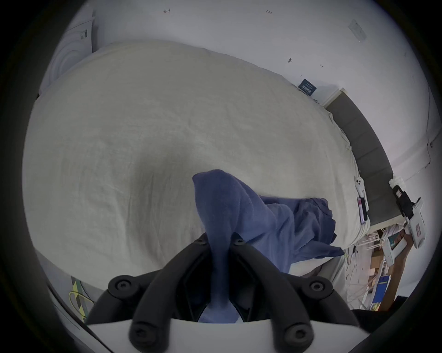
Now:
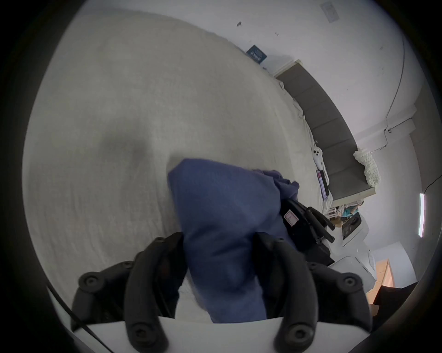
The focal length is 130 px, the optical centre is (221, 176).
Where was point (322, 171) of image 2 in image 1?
[362, 198]
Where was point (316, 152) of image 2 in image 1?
[358, 182]
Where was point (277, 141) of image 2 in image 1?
[325, 178]
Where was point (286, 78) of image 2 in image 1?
[334, 109]
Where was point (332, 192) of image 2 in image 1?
[370, 217]
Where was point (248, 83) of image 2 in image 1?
[308, 133]
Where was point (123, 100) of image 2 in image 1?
[259, 164]
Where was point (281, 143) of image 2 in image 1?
[328, 179]
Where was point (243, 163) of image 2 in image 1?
[306, 195]
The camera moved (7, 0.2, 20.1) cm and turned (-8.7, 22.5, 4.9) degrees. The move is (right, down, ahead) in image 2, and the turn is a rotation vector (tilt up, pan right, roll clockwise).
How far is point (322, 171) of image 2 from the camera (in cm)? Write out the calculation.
In image 1: (362, 198)
Lens distortion: too large to triangulate
Depth ≈ 61.4 cm
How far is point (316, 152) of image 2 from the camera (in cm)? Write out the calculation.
In image 1: (358, 182)
Lens distortion: too large to triangulate
Depth ≈ 59.5 cm
